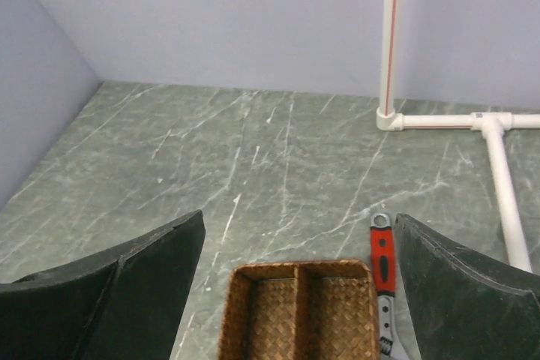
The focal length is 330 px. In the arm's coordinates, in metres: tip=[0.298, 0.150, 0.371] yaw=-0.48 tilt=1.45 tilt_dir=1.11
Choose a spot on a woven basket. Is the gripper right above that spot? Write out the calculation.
Woven basket: pixel (302, 315)
Where the gripper would land: (348, 332)
Gap right in the image ≈ -0.055 m
Gap up in the image ≈ 0.015 m
Image right, in the arm's axes = (cos(yaw), sin(yaw)) = (cos(-0.48), sin(-0.48)) = (0.887, -0.462)
Image up, in the arm's axes = (-sin(yaw), cos(yaw)) = (0.462, 0.887)
Move = gap right · image right + gap up · image up = -0.055 · (0.887, -0.462) + 0.015 · (0.462, 0.887) = (-0.042, 0.039) m
Goal = tip + move = (0.298, 0.150) + (-0.042, 0.039) = (0.256, 0.189) m
Length of the move = √((-0.042)² + 0.039²) = 0.057 m
Lined up (within 0.02 m)? 0.057 ≥ 0.02, so no
